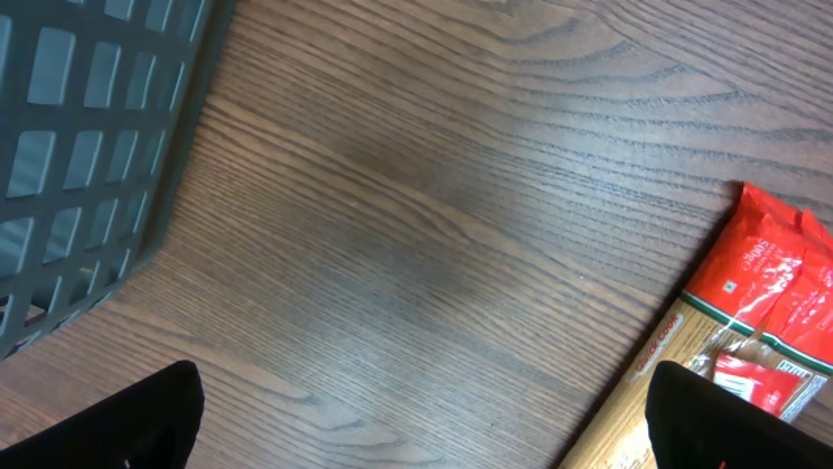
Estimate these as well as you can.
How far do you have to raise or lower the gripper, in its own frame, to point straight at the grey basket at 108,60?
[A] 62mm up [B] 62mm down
[A] 62mm up

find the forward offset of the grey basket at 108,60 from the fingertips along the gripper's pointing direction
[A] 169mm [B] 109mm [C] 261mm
[B] 109mm

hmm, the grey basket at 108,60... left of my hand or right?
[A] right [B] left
[B] left

